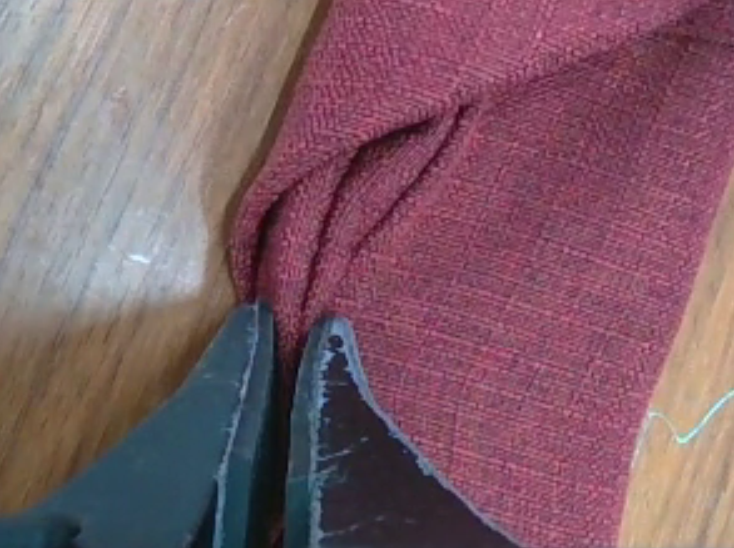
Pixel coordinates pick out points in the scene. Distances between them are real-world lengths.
Now find how far the spot at pixel column 404, row 466 is from the spot at pixel column 176, row 441. No need to be exact.
Answer: About 1 in, straight-line.
Distance from camera to the spot at pixel column 124, row 198 minus distance to the spot at pixel column 176, row 441: what is it? No need to be exact.
Answer: The spot at pixel column 124, row 198 is farther by 2 in.
Depth ordering question: the spot at pixel column 474, row 369 in front of the spot at pixel column 404, row 466 relative to the camera? Return a boolean.
Answer: False
Looking at this photo, is the spot at pixel column 562, row 196 farther from the camera than the spot at pixel column 722, row 316? Return a boolean.
Answer: False
Range to the spot at pixel column 336, row 314? No need to be exact.
Answer: Maybe 6 in.
Give an estimate of the distance between the spot at pixel column 124, row 198 and the spot at pixel column 562, row 196. No need to be exact.
Answer: Just about 3 in.
In three-dimensional space, how far apart are the spot at pixel column 336, row 314 and the spot at pixel column 722, row 316? No need to be exact.
Answer: Roughly 4 in in a straight line.
